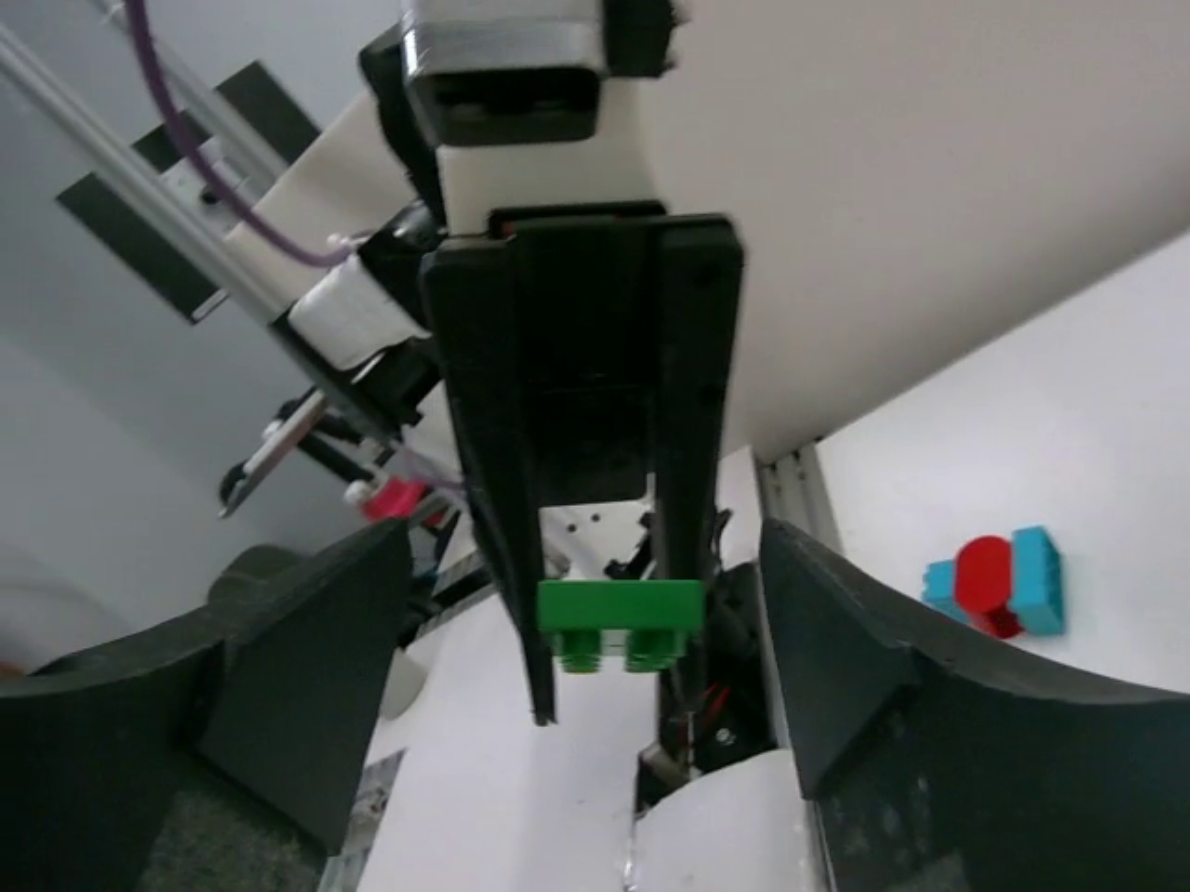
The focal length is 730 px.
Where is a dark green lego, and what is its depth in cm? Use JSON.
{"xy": [659, 612], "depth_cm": 14.4}
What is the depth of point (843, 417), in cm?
81.2
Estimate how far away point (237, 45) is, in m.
1.732
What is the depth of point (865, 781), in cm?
8.7
